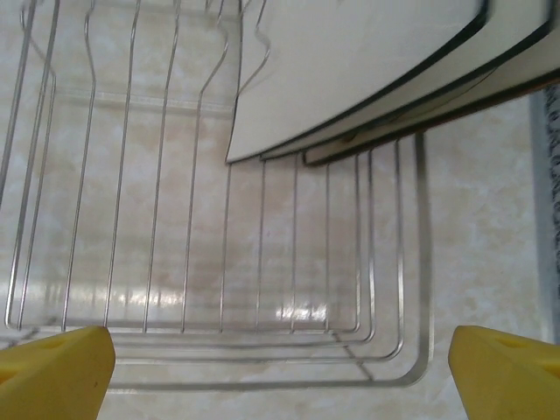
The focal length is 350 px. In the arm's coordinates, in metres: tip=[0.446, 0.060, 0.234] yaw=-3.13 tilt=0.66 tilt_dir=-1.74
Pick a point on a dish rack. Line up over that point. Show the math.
Dish rack: pixel (254, 275)
Where the gripper would land: (246, 300)
Gap right in the image ~ 0.006 m
Gap up in the image ~ 0.023 m
Image right, in the arm's axes = (cos(yaw), sin(yaw)) = (cos(-3.13), sin(-3.13)) = (-1.000, -0.012)
Image up, in the arm's axes = (-sin(yaw), cos(yaw)) = (0.012, -1.000)
Move = gap right * image right + gap up * image up = 0.006 * (-1.000, -0.012) + 0.023 * (0.012, -1.000) = (-0.006, -0.023) m
Target = tip + move = (0.446, 0.060) + (-0.006, -0.023) = (0.440, 0.037) m
Length of the move = sqrt((-0.006)**2 + (-0.023)**2) = 0.024 m
Lined up before the move (within 0.02 m)? 0.024 >= 0.02, so no
